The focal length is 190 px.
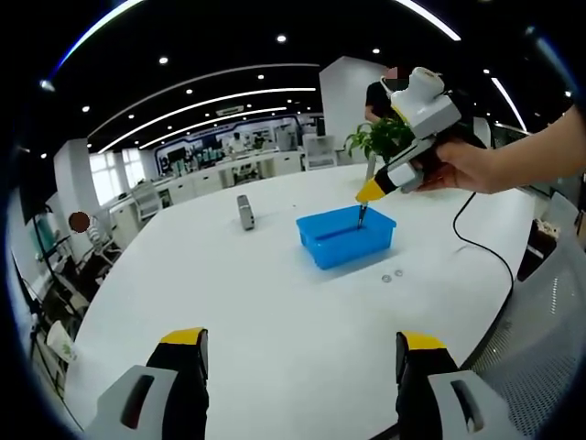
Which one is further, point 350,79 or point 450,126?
point 350,79

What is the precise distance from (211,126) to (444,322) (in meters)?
6.027

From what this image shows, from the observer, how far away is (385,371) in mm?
159

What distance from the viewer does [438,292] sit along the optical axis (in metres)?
0.238

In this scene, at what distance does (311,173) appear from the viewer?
1.062m

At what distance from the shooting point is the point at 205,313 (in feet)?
0.849

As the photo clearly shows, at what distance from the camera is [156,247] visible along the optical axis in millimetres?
484

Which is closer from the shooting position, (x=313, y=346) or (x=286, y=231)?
(x=313, y=346)

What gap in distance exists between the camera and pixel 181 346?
0.072 m

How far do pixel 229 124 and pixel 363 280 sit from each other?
571.9cm

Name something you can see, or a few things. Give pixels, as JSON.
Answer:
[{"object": "tweezers", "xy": [362, 213]}, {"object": "blue container", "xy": [346, 236]}]

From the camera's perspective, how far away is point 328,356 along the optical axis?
190 mm

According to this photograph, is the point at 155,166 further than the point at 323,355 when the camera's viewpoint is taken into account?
Yes

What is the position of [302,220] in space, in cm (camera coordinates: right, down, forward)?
(-0.3, -3.6, 39.5)

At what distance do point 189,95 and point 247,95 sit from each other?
165.5cm

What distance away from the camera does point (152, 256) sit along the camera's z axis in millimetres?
437

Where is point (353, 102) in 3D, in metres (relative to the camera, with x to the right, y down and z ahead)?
(0.807, -2.198, 2.482)

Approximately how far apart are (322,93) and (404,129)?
3551 millimetres
